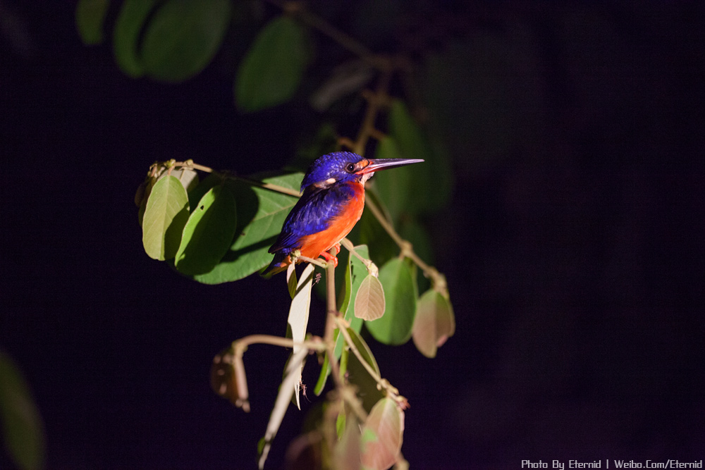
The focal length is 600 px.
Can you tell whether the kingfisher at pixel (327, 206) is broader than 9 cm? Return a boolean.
False
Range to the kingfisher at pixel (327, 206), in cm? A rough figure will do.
Approx. 39 cm
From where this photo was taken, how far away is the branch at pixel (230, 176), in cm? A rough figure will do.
Approx. 44 cm
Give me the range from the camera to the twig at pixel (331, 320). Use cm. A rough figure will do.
Approx. 36 cm
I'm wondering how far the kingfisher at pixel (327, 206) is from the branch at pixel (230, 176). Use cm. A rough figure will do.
Approx. 9 cm
